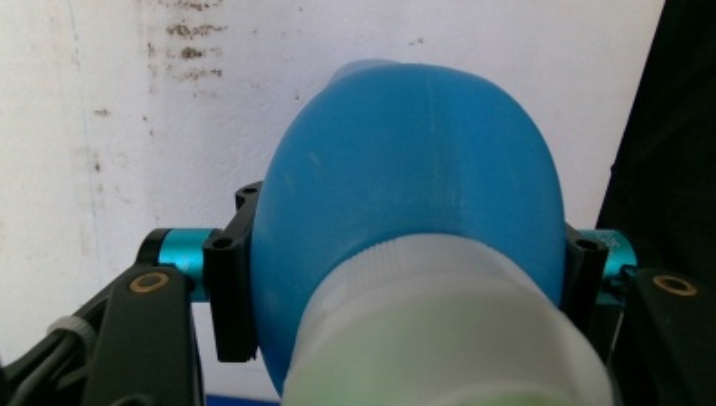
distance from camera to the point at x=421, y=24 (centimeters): 20.0
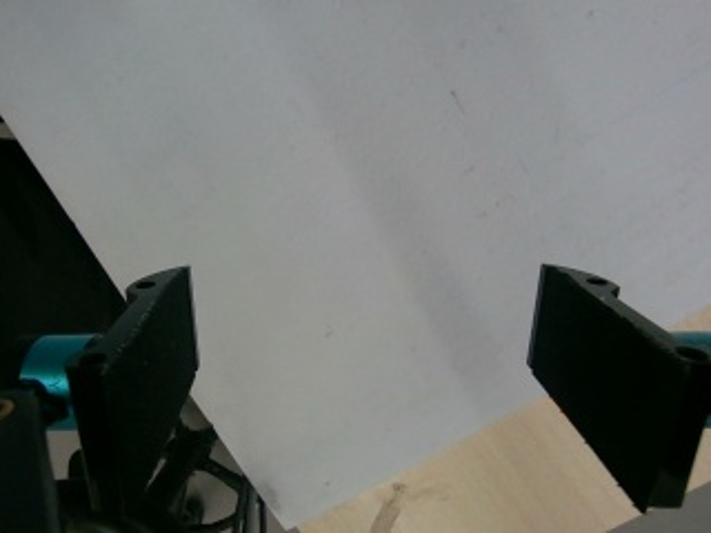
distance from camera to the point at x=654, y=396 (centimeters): 7.4
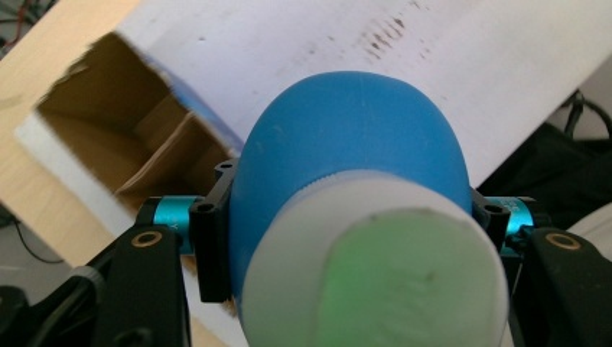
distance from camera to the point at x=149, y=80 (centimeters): 36.1
